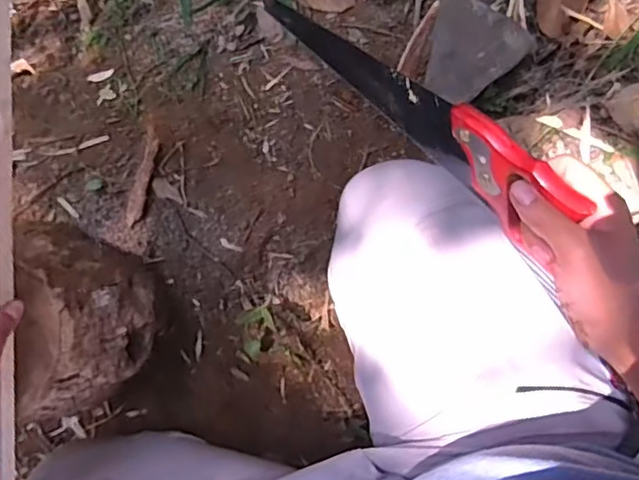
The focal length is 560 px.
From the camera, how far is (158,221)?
74.5 cm

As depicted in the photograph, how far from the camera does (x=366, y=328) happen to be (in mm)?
577

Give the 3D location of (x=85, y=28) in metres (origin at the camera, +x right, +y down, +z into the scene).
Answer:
(-0.350, -0.326, 0.882)

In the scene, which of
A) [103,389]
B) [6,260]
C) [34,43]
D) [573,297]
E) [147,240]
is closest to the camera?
[573,297]

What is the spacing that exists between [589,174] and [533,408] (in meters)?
0.21

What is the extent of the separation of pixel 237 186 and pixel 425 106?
33.0 centimetres

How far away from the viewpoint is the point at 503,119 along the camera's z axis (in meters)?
0.69

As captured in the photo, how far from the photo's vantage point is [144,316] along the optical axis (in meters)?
0.66

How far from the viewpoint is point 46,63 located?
86.3 cm

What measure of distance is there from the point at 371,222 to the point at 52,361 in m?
0.34

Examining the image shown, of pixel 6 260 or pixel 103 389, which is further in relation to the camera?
pixel 103 389

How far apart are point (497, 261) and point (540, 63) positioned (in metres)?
0.32

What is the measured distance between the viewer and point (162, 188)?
74.8cm

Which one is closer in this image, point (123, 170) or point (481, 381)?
point (481, 381)

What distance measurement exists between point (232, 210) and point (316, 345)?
0.21 meters

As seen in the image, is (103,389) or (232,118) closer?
(103,389)

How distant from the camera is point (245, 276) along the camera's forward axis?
2.458 feet

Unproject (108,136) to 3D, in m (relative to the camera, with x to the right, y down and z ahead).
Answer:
(-0.279, -0.143, 0.789)

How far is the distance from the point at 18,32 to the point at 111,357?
58.0 cm

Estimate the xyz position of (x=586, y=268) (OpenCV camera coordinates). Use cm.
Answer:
(17.8, 1.9, 36.0)

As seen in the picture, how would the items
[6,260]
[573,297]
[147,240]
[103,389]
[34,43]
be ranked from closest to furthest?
[573,297], [6,260], [103,389], [147,240], [34,43]

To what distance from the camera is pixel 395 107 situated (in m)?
0.53

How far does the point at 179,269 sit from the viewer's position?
741mm
